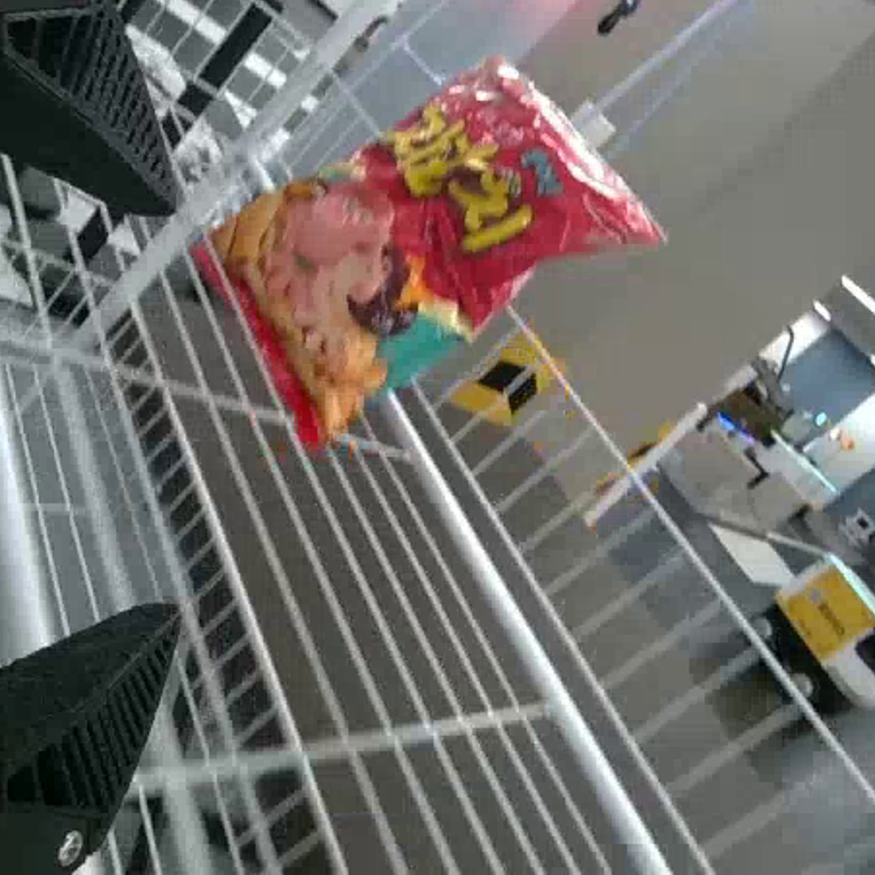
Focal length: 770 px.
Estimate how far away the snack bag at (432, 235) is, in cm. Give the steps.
Physical span ≈ 20.7 cm
Edges: (258, 339), (586, 144)
Span in pixels = √((586 - 258)² + (339 - 144)²) = 382 px
Depth = focal length × physical span / span in pixels = 770 × 20.7 / 382 = 41.7 cm
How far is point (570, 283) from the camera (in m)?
1.653
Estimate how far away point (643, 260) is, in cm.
157.4
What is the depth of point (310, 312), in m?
0.392
